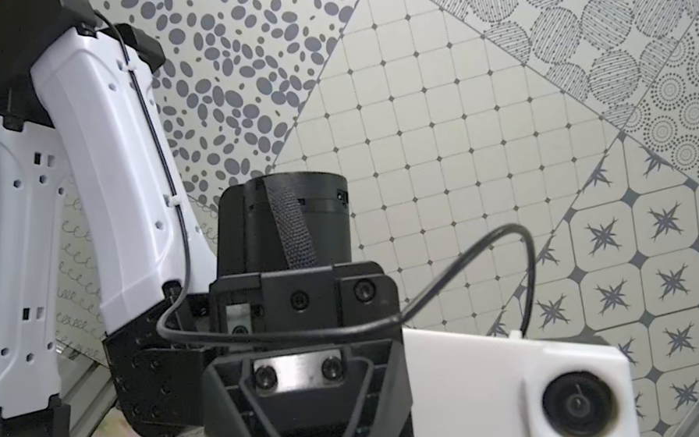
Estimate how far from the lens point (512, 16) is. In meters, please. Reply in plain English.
Measured from the camera, point (512, 16) is 0.636 meters away.
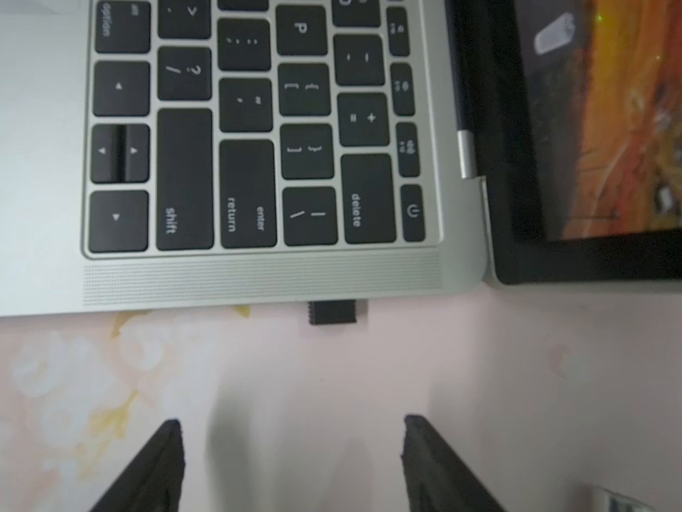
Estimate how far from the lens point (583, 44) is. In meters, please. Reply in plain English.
Measured from the camera, point (583, 44) is 0.097 meters away.
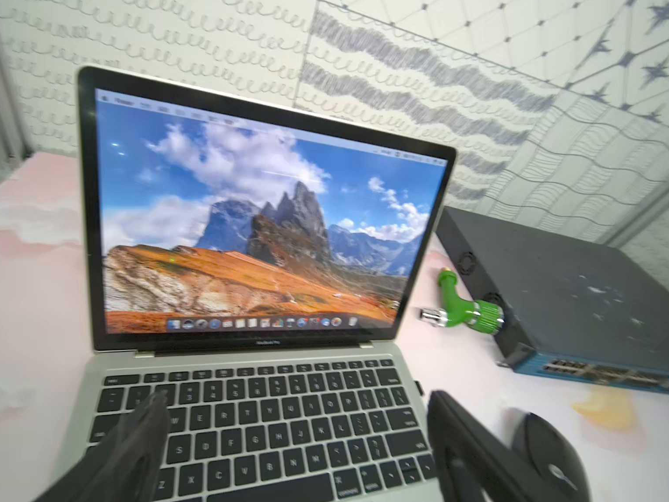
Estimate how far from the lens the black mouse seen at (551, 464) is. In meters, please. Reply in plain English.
Measured from the camera, the black mouse seen at (551, 464) is 0.315 meters away.
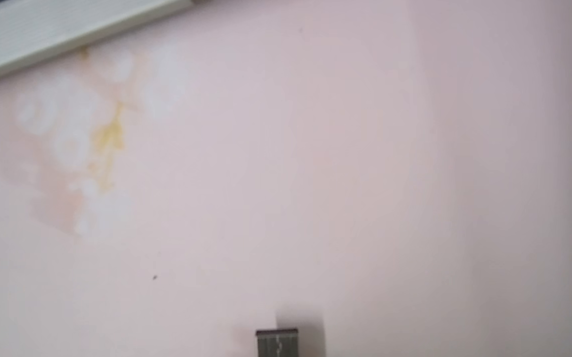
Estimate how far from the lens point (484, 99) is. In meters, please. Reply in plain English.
Measured from the camera, point (484, 99) is 0.089 meters away.
